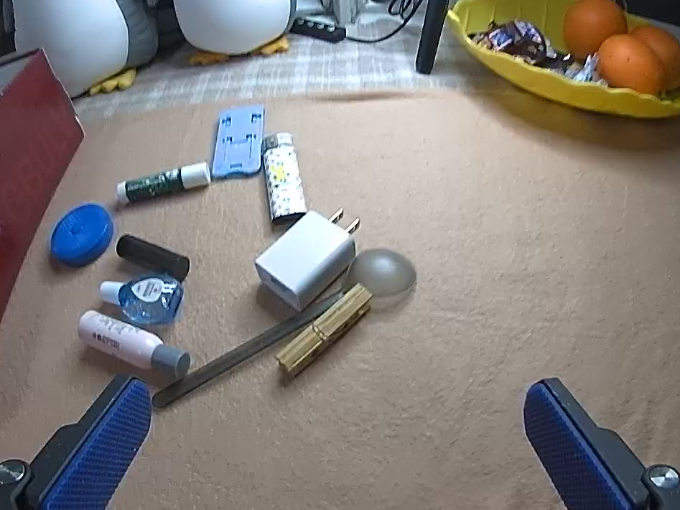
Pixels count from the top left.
If an outpainting tool extended the scene outward past the lighter, away from the pink tube, which border would grow, left or right?
a) right
b) left
=> a)
Starting above the nail file, does the gripper need to move left in the image to reach the pink tube?
a) no
b) yes
=> b)
Seen from the camera, does reaching the blue cap @ <82, 233> from its right put the hand between the lighter and the blue cap @ <82, 233>?
a) yes
b) no
=> a)
